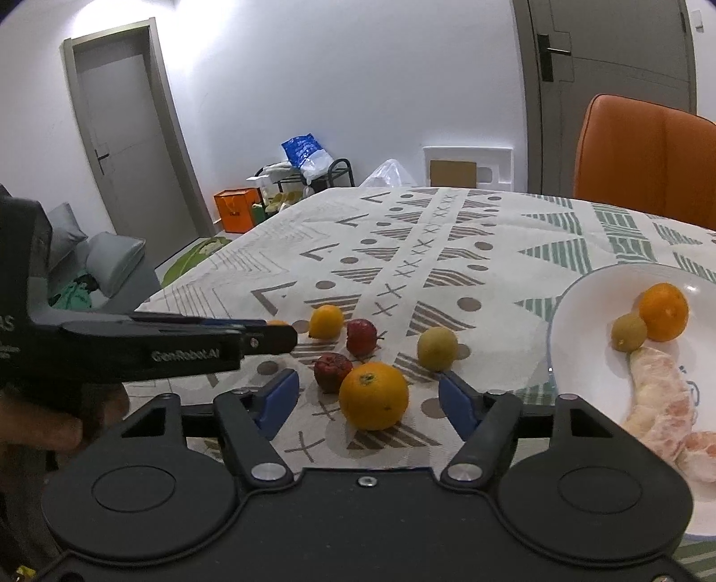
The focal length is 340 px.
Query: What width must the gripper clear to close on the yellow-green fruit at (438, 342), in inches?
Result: 1.0 inches
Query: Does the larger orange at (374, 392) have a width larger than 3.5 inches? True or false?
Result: false
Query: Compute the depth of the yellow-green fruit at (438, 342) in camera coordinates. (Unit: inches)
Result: 7.9 inches
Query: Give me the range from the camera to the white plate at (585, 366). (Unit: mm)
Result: 163 millimetres
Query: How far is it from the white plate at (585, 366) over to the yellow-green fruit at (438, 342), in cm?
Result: 9.3 centimetres
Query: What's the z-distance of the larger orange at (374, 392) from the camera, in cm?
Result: 16.6 centimetres
